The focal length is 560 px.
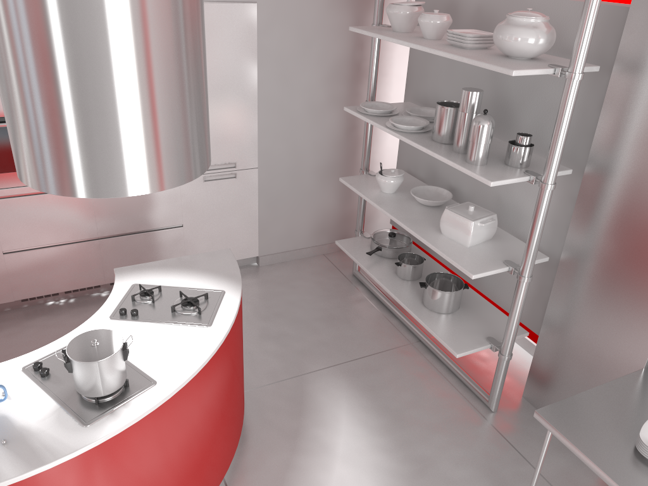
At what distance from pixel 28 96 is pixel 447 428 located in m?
2.64

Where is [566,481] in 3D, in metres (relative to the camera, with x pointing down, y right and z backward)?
(1.22, 1.24, -2.88)

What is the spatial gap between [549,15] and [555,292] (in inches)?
57.0

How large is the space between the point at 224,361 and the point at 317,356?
1311 millimetres

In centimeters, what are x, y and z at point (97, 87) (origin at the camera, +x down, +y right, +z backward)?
(-43, -63, -157)

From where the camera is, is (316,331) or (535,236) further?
(316,331)

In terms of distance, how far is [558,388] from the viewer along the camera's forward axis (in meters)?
3.15

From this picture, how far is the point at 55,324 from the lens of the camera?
12.6 feet

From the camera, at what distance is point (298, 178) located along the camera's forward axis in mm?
4492

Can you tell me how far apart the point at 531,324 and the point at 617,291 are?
0.73 m

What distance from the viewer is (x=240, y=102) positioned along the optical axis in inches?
158

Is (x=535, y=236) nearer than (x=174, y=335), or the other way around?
(x=174, y=335)

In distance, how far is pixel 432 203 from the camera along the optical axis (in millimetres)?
3562

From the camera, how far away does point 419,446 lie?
3.04 meters

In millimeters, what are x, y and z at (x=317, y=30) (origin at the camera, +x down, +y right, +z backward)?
(-1526, -43, -4033)

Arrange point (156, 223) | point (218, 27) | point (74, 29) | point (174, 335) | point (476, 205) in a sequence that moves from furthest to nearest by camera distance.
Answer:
point (156, 223) → point (218, 27) → point (476, 205) → point (174, 335) → point (74, 29)

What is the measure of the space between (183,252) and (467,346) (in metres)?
2.27

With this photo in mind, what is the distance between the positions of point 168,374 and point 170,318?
37 centimetres

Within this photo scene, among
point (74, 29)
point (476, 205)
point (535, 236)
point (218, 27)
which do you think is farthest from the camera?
point (218, 27)

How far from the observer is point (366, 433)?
10.2 ft

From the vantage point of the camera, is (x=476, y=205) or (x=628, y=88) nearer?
(x=628, y=88)

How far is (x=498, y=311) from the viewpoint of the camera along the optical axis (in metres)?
3.51

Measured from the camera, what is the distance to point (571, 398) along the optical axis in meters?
2.44
